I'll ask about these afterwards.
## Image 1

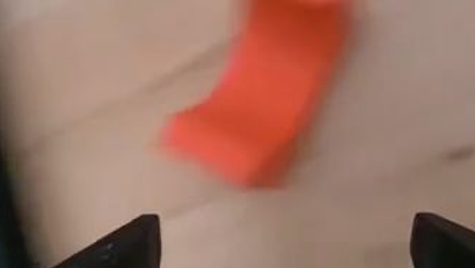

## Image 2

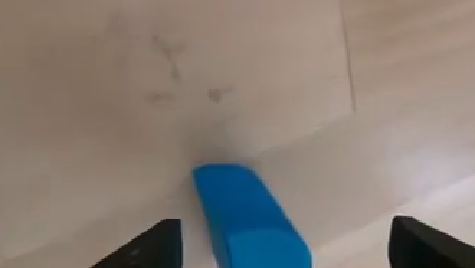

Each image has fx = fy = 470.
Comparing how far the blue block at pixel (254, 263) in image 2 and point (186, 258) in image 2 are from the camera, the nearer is the blue block at pixel (254, 263) in image 2.
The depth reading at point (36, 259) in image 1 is 14.7 cm.
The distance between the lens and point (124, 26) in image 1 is 14.9 cm.
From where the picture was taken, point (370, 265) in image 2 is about 17.8 cm away.
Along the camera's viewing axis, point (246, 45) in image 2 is 11.8 cm out.
